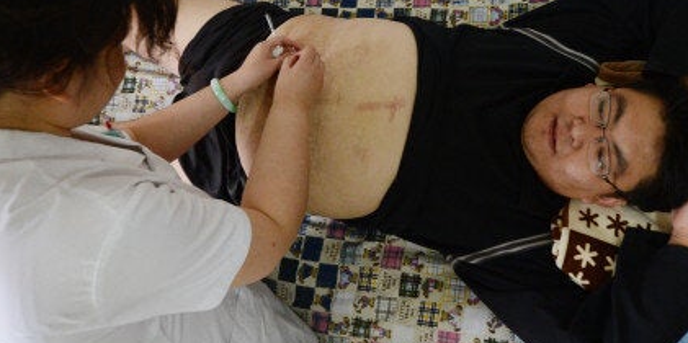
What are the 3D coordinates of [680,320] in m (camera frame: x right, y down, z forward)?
(0.62, 0.27, 1.02)

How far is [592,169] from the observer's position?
1090 millimetres

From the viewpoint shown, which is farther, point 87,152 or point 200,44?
point 200,44

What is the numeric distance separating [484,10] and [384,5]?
0.92ft

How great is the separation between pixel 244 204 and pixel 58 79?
1.12ft

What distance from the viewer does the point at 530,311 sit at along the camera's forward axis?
1176 millimetres

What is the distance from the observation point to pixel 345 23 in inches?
53.4

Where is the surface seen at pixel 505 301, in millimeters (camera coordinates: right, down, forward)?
(350, 280, 1212)

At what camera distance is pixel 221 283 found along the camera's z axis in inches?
30.9

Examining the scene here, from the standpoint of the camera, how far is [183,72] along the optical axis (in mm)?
1500

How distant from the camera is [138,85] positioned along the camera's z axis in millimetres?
1720

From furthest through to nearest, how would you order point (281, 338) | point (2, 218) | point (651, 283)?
point (281, 338) > point (651, 283) > point (2, 218)

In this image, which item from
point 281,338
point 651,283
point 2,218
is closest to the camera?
point 2,218

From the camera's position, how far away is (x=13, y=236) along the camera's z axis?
2.17ft

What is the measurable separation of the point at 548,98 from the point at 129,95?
1200mm

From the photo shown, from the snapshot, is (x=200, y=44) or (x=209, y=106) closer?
(x=209, y=106)

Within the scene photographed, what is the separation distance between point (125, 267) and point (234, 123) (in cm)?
69

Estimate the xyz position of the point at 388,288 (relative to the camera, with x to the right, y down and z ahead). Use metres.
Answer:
(0.11, 0.29, 1.42)

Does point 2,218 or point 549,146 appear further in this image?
point 549,146

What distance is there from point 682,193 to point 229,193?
988 millimetres

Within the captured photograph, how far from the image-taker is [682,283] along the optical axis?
1017 mm

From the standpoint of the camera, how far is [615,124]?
1069 millimetres

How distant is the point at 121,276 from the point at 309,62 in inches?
23.3
